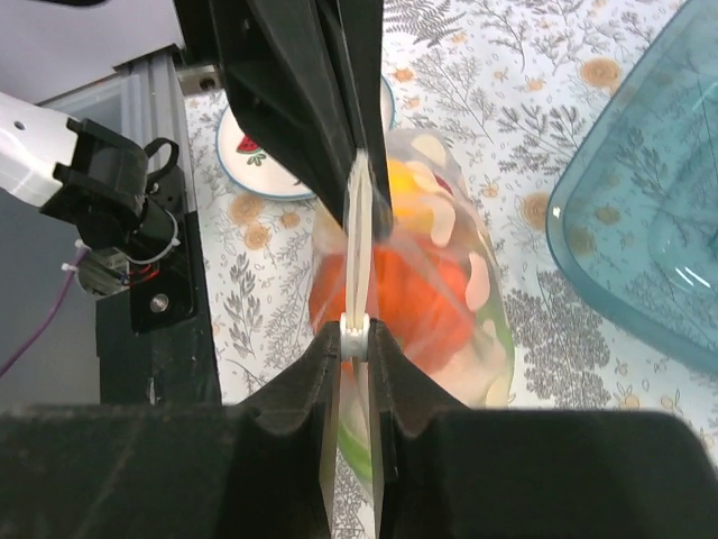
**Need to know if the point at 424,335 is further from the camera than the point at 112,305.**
No.

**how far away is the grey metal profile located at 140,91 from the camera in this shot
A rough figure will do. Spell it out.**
Sixty centimetres.

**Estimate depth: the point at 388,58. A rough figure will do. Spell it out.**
Fifty-three centimetres.

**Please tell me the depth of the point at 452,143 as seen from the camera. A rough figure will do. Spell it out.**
Forty-six centimetres.

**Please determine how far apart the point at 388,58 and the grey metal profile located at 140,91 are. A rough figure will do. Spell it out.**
Thirty-four centimetres.

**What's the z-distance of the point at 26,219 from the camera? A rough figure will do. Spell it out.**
Fifty-four centimetres.

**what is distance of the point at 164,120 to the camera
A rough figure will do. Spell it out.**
Fifty-six centimetres.

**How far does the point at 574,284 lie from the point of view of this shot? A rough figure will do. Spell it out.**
Thirty centimetres.

